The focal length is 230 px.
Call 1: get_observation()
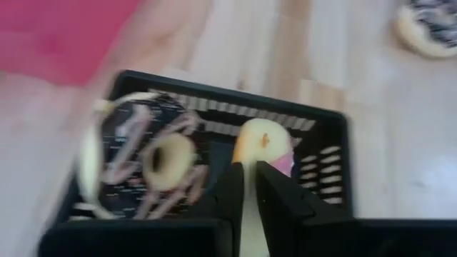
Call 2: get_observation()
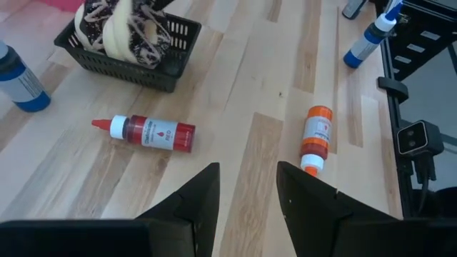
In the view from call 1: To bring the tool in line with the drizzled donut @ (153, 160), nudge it left.
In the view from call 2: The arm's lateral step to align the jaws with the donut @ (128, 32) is 0.136 m left.
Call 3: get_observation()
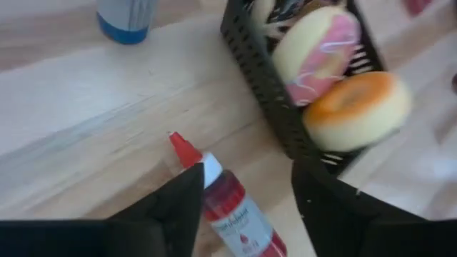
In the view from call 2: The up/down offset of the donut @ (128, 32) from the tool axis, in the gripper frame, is 0.073 m up.
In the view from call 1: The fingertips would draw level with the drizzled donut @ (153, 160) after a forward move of 0.016 m.
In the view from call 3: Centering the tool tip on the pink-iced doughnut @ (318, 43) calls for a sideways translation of 0.047 m right.
